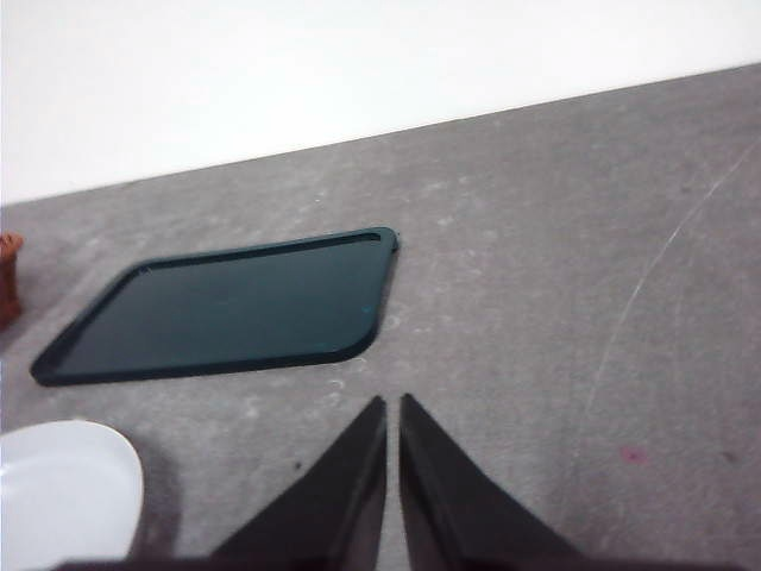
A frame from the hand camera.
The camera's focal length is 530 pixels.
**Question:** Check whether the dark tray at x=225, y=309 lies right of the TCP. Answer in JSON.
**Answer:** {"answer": false}

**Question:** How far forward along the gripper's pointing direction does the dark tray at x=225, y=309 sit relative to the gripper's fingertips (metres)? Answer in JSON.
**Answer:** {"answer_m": 0.276}

